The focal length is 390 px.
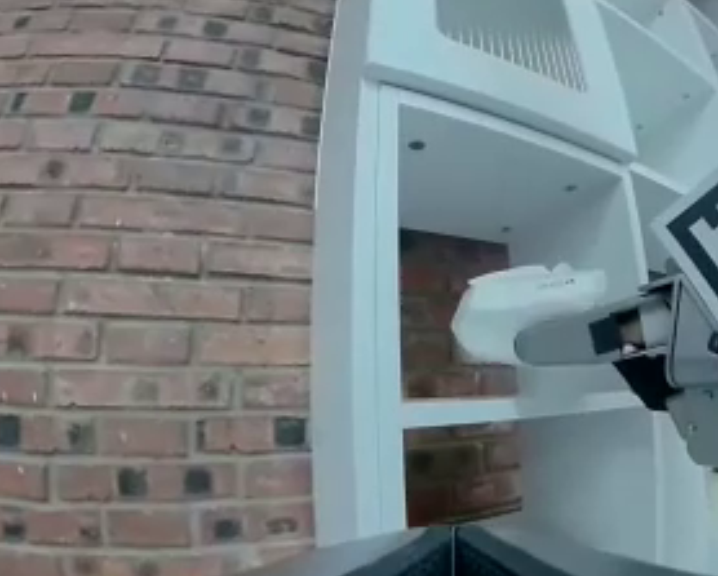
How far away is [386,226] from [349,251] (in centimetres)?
3.0

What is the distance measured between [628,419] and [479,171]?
0.296 meters

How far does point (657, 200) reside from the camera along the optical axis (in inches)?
16.19

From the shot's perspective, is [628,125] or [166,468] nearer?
[628,125]

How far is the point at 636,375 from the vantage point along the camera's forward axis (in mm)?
187

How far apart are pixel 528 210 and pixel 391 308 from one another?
29.0 centimetres

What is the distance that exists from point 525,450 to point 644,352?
362 mm

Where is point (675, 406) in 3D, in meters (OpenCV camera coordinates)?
(0.174, 0.064, 0.164)

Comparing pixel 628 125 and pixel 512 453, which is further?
pixel 512 453

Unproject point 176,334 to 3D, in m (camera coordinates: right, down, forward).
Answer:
(-0.235, 0.055, 0.497)

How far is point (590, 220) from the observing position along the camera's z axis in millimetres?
393

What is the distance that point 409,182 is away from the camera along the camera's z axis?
1.340 feet

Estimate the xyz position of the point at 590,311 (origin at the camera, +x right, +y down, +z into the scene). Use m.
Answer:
(0.127, 0.011, 0.191)

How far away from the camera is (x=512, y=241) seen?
1.777ft

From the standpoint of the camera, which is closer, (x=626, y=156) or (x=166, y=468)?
(x=626, y=156)

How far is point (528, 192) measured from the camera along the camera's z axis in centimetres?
40.7

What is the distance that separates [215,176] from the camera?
56.1 cm

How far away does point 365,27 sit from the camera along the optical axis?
309mm

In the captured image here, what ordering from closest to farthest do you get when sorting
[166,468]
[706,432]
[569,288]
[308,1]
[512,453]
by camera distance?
[706,432], [569,288], [166,468], [512,453], [308,1]

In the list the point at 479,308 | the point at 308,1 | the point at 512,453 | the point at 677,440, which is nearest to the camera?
the point at 479,308

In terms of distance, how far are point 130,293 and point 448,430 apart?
1.572 ft

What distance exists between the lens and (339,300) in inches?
11.64

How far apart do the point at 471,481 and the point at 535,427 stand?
155 millimetres
